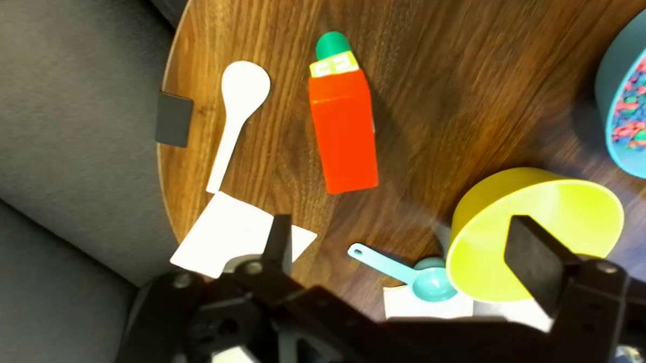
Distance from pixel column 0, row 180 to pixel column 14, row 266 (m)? 0.245 metres
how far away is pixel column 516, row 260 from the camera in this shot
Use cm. 15.1 centimetres
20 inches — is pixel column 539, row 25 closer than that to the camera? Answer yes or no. yes
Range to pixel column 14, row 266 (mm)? 1122 millimetres
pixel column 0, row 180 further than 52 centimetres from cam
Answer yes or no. yes
